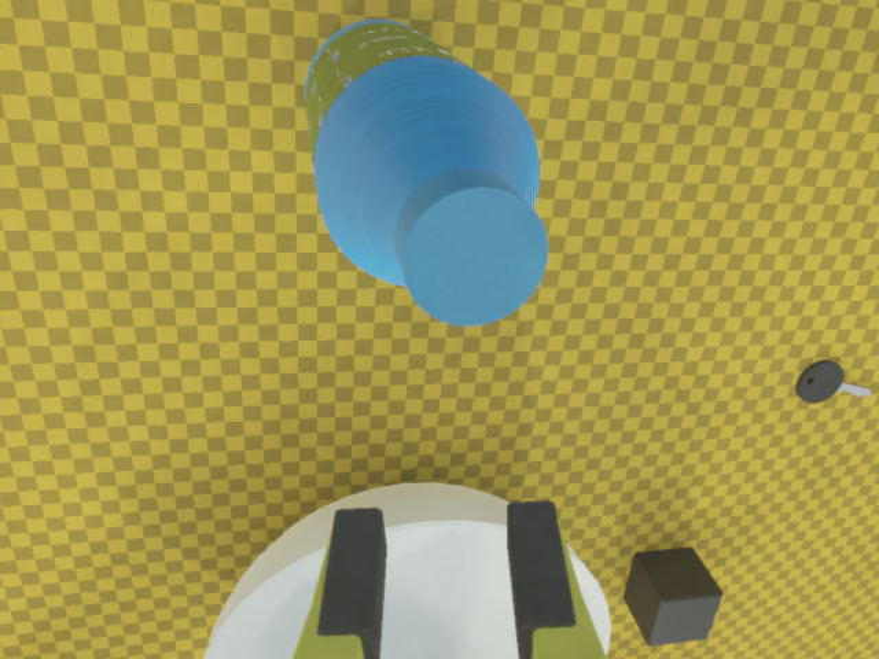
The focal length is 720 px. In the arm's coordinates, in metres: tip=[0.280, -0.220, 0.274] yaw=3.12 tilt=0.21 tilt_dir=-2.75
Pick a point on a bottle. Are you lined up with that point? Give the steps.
Bottle: at (411, 142)
Going straight down, the gripper lands at: (349, 180)
Offset right in the image ≈ 0.009 m
Offset up in the image ≈ 0.049 m
Image right, in the arm's axes = (cos(yaw), sin(yaw)) = (cos(3.12), sin(3.12)) = (-1.000, 0.022)
Image up, in the arm's axes = (-sin(yaw), cos(yaw)) = (-0.022, -1.000)
Move = offset right × image right + offset up × image up = 0.009 × (-1.000, 0.022) + 0.049 × (-0.022, -1.000) = (-0.010, -0.049) m
New position = tip + move = (0.280, -0.220) + (-0.010, -0.049) = (0.270, -0.269) m
Length of the move = √((-0.010)² + (-0.049)²) = 0.050 m
Lined up (within 0.02 m)? 0.050 ≥ 0.02, so no
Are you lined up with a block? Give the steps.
Block: at (672, 596)
Going straight down, the gripper lands at: (349, 180)
Offset right in the image ≈ 0.154 m
Offset up in the image ≈ -0.253 m
Image right, in the arm's axes = (cos(yaw), sin(yaw)) = (cos(3.12), sin(3.12)) = (-1.000, 0.022)
Image up, in the arm's axes = (-sin(yaw), cos(yaw)) = (-0.022, -1.000)
Move = offset right × image right + offset up × image up = 0.154 × (-1.000, 0.022) + (-0.253) × (-0.022, -1.000) = (-0.148, 0.256) m
New position = tip + move = (0.280, -0.220) + (-0.148, 0.256) = (0.132, 0.036) m
Length of the move = √((-0.148)² + 0.256²) = 0.296 m
Lined up (within 0.02 m)? 0.296 ≥ 0.02, so no
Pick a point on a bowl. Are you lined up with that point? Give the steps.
Bowl: at (423, 586)
Going straight down, the gripper lands at: (349, 180)
Offset right in the image ≈ 0.015 m
Offset up in the image ≈ -0.244 m
Image right, in the arm's axes = (cos(yaw), sin(yaw)) = (cos(3.12), sin(3.12)) = (-1.000, 0.022)
Image up, in the arm's axes = (-sin(yaw), cos(yaw)) = (-0.022, -1.000)
Move = offset right × image right + offset up × image up = 0.015 × (-1.000, 0.022) + (-0.244) × (-0.022, -1.000) = (-0.010, 0.244) m
New position = tip + move = (0.280, -0.220) + (-0.010, 0.244) = (0.270, 0.024) m
Length of the move = √((-0.010)² + 0.244²) = 0.244 m
Lined up (within 0.02 m)? 0.244 ≥ 0.02, so no
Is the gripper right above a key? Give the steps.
Key: at (824, 382)
Going straight down, the gripper lands at: (349, 180)
Offset right in the image ≈ 0.250 m
Offset up in the image ≈ -0.144 m
Image right, in the arm's axes = (cos(yaw), sin(yaw)) = (cos(3.12), sin(3.12)) = (-1.000, 0.022)
Image up, in the arm's axes = (-sin(yaw), cos(yaw)) = (-0.022, -1.000)
Move = offset right × image right + offset up × image up = 0.250 × (-1.000, 0.022) + (-0.144) × (-0.022, -1.000) = (-0.247, 0.149) m
New position = tip + move = (0.280, -0.220) + (-0.247, 0.149) = (0.033, -0.071) m
Length of the move = √((-0.247)² + 0.149²) = 0.288 m
Lined up (within 0.02 m)? 0.288 ≥ 0.02, so no
